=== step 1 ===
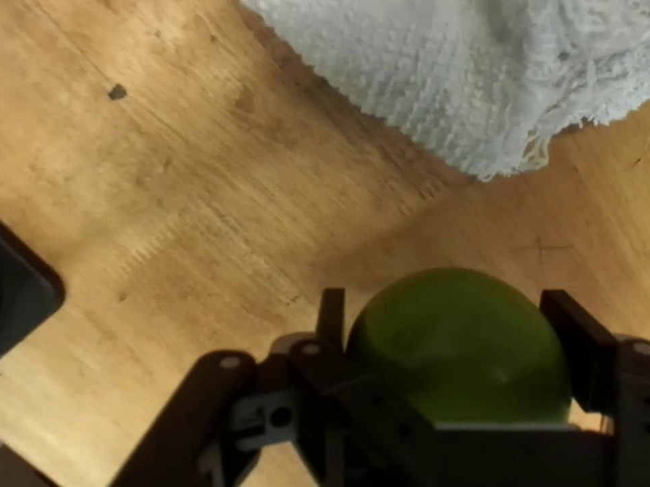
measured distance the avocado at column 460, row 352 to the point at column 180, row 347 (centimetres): 12.3
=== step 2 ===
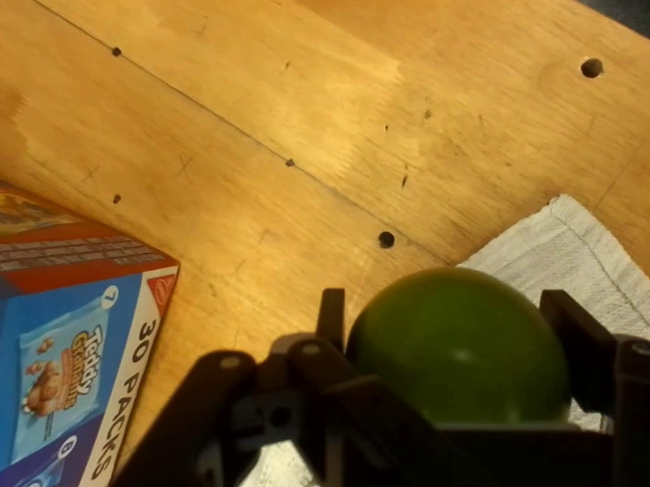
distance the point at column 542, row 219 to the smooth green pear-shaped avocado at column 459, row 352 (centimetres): 15.1
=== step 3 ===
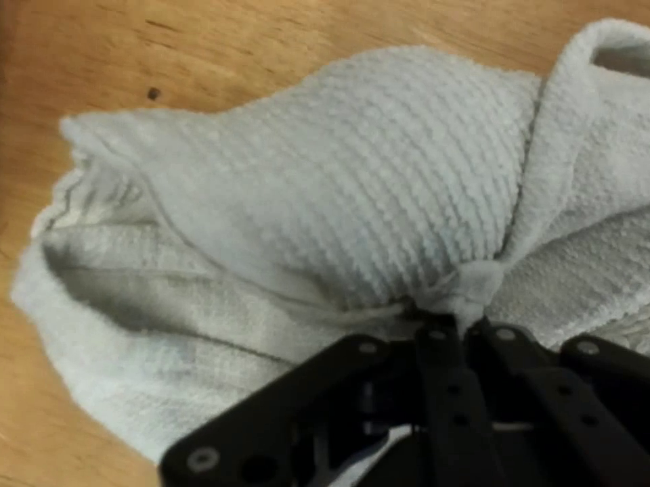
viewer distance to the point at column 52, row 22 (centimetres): 18.6
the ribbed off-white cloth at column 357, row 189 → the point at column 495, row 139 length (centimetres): 4.0
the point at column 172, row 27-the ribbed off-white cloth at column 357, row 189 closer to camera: ribbed off-white cloth at column 357, row 189
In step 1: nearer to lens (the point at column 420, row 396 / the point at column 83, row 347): point at column 420, row 396
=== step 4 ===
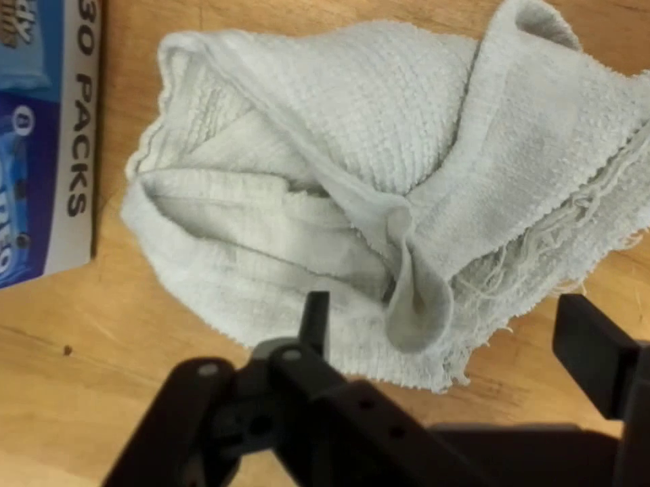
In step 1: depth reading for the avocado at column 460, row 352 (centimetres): 12.7
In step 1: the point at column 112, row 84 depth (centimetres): 17.5
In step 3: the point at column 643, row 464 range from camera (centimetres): 7.2
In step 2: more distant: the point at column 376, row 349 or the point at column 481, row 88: point at column 481, row 88
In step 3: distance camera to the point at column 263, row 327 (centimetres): 15.1
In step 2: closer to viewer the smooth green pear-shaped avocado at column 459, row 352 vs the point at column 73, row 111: smooth green pear-shaped avocado at column 459, row 352
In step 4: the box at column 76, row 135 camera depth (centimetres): 23.5
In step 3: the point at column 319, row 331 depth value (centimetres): 14.6
